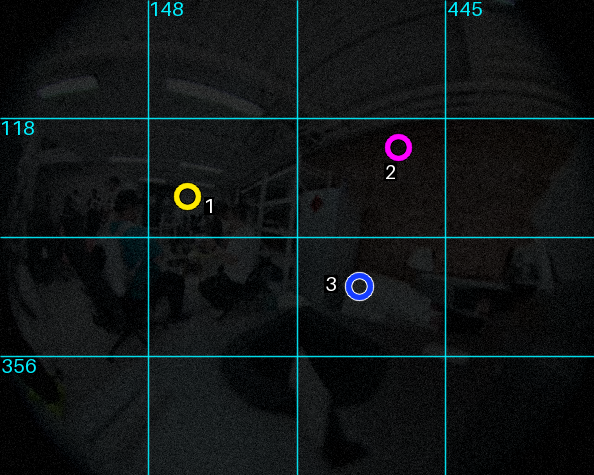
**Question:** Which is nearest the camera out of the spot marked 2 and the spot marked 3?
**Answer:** the spot marked 3

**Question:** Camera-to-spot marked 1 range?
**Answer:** 16.2 ft

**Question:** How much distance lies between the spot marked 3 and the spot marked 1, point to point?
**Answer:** 22.5 ft

